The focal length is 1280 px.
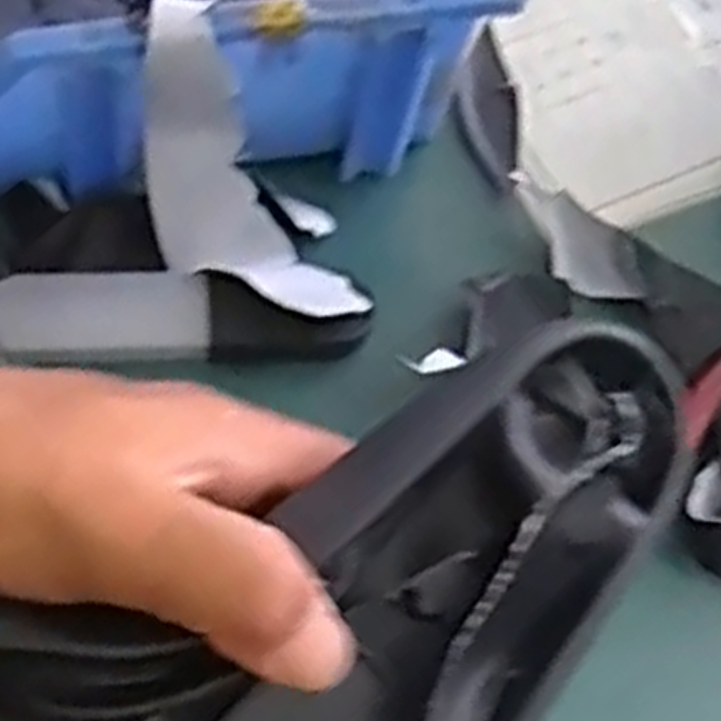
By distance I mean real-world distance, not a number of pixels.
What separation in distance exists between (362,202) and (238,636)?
229mm

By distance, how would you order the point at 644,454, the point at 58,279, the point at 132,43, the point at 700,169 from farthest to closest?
the point at 700,169
the point at 58,279
the point at 132,43
the point at 644,454

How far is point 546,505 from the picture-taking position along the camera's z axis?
253 millimetres

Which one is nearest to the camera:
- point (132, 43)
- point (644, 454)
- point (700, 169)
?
point (644, 454)

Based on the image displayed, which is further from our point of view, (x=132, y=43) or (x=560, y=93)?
(x=560, y=93)

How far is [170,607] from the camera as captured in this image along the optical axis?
0.214 meters

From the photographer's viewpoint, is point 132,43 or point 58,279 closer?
point 132,43

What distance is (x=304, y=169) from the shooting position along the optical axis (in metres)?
0.413

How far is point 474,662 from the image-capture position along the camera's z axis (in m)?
0.246

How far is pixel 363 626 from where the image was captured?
251 mm

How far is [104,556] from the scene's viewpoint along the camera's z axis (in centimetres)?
21.3

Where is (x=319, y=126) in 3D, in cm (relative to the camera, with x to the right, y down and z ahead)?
(-1.4, -7.2, 40.4)

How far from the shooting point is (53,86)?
34.2 centimetres

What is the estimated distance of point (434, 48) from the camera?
1.219 feet

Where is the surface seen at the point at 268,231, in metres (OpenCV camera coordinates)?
(-0.029, -0.039, 0.393)

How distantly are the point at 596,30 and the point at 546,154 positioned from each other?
2.29 inches

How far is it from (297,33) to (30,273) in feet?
0.336

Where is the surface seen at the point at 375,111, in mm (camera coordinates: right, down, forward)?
(3, -75, 397)

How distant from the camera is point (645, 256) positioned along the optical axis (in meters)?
0.409

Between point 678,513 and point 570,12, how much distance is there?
189mm

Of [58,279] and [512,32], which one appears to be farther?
[512,32]

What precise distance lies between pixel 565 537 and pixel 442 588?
2.6 centimetres

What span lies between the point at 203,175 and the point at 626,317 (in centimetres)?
13.6
